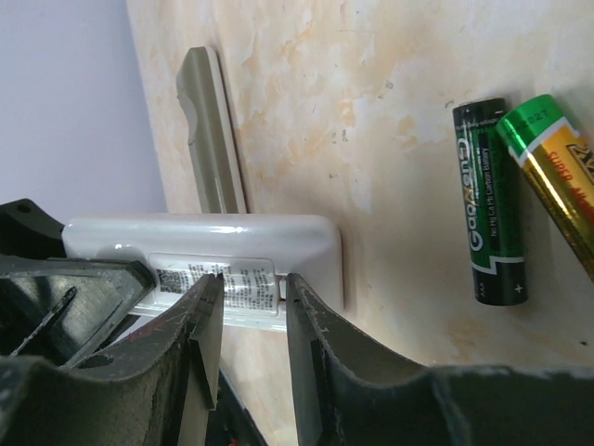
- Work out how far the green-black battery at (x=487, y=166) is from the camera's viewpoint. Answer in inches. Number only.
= 3.1
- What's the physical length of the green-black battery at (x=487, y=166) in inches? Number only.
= 1.6
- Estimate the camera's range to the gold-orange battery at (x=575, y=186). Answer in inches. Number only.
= 2.5
